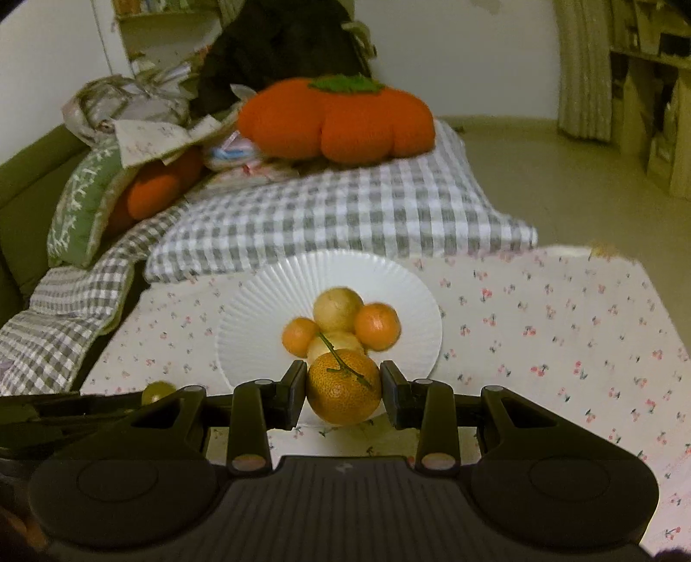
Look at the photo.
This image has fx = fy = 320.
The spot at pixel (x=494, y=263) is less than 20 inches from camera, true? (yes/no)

Yes.

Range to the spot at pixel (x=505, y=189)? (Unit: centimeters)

126.9 centimeters.

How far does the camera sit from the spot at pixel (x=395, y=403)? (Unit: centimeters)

10.2 centimeters.

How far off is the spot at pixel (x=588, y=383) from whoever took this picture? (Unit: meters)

0.223 meters.

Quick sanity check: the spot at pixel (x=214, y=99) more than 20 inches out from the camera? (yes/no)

Yes.

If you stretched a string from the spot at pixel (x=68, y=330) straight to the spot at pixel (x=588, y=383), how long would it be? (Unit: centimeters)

71.0 centimeters.

